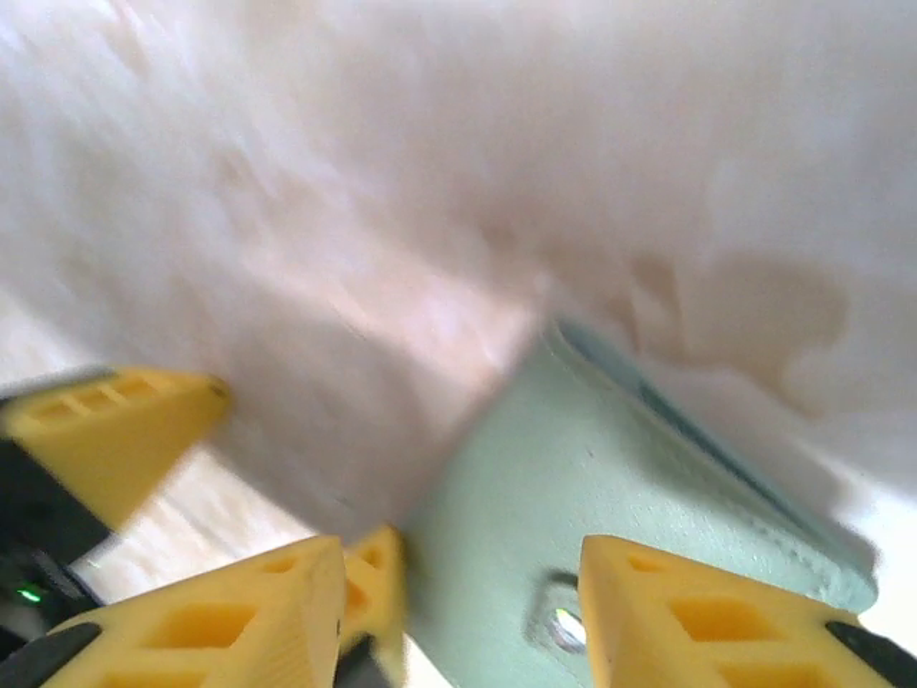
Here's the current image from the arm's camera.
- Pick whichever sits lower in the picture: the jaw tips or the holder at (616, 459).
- The jaw tips are lower in the picture.
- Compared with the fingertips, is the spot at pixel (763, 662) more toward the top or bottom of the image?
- The spot at pixel (763, 662) is closer to the bottom edge than the fingertips.
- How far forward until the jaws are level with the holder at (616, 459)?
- It's 2.9 cm.
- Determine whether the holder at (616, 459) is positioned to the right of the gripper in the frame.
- Yes.
